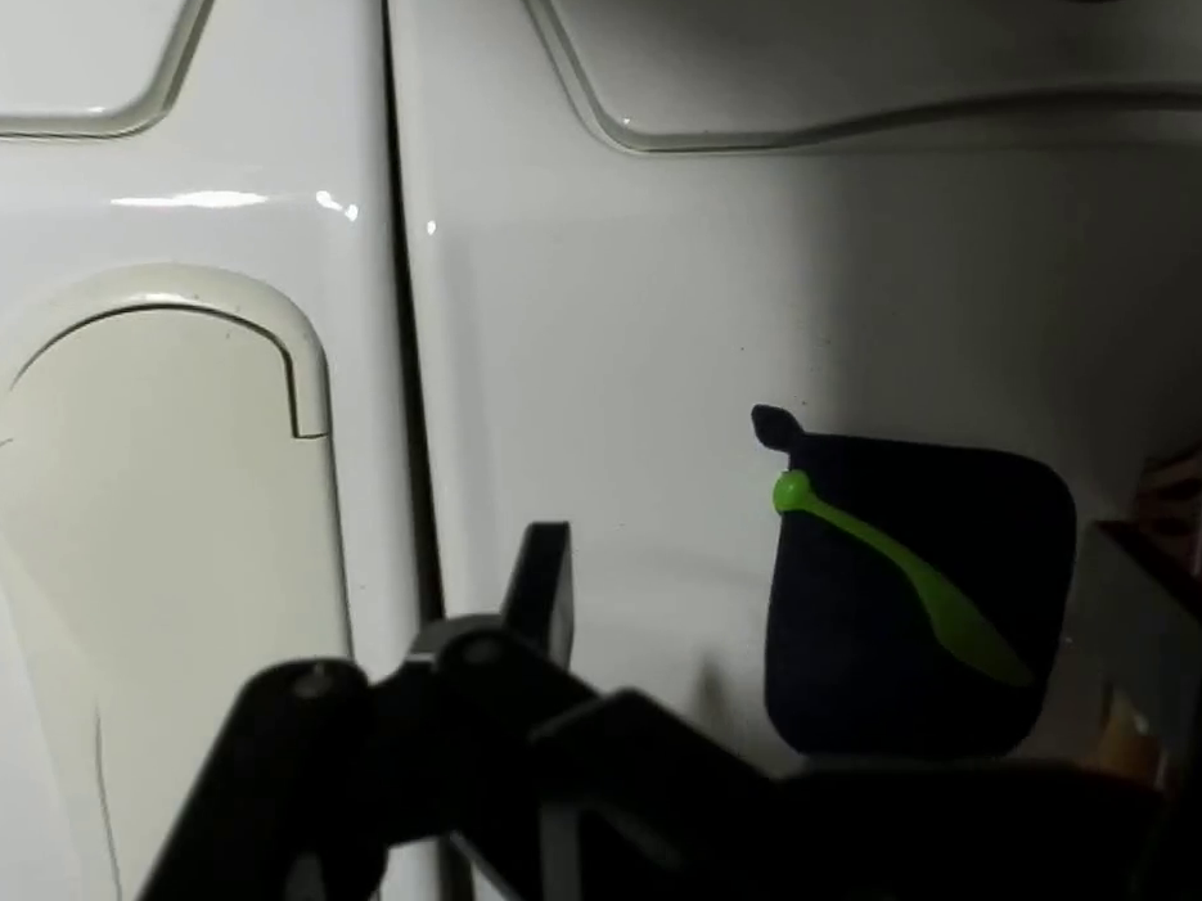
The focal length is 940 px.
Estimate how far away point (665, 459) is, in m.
0.418
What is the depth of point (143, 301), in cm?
36.3
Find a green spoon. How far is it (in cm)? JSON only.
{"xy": [968, 633], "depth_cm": 43.9}
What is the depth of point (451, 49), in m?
0.370
